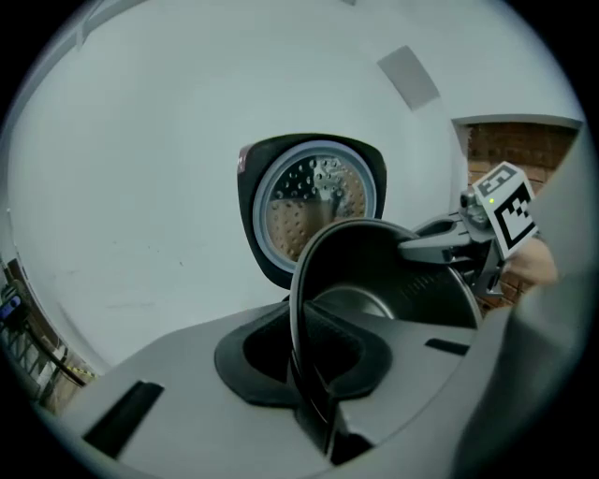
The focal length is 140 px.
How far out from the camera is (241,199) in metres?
0.17

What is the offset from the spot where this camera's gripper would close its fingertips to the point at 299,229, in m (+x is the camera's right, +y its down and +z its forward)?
(-0.007, -0.064, 0.124)

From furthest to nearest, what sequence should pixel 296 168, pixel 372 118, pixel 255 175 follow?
1. pixel 372 118
2. pixel 296 168
3. pixel 255 175

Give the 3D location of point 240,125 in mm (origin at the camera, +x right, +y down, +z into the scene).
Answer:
(-128, -243, 250)

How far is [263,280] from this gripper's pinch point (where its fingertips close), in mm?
289

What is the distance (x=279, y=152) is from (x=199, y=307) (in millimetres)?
439

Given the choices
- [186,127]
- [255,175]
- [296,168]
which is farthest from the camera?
[186,127]

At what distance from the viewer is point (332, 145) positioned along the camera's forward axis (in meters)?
0.19

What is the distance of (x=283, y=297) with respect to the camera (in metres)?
0.41

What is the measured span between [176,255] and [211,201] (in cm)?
16.4

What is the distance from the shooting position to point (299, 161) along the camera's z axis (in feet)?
0.61

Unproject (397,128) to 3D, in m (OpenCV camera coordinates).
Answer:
(0.360, -0.392, 0.375)

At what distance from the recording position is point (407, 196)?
47.2cm

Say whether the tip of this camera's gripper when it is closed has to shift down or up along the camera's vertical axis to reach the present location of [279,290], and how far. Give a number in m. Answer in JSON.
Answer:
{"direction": "down", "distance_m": 0.106}

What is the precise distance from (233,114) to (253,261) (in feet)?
1.16

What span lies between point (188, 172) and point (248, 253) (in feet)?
0.76

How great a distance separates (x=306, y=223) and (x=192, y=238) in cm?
26.8

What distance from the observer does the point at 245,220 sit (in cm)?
18.2

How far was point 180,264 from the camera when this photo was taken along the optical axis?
289 mm

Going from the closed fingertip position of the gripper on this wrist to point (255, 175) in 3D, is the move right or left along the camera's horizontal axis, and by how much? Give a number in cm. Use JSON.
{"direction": "left", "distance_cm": 6.1}

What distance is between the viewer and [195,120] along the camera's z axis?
0.21 metres

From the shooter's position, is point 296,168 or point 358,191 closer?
point 296,168

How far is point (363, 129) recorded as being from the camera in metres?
0.34

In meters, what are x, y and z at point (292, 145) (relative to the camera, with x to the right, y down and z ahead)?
(-0.008, -0.120, 0.167)

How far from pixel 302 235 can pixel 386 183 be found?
19.0cm

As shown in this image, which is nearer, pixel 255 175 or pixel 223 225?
pixel 255 175

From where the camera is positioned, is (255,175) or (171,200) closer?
(255,175)
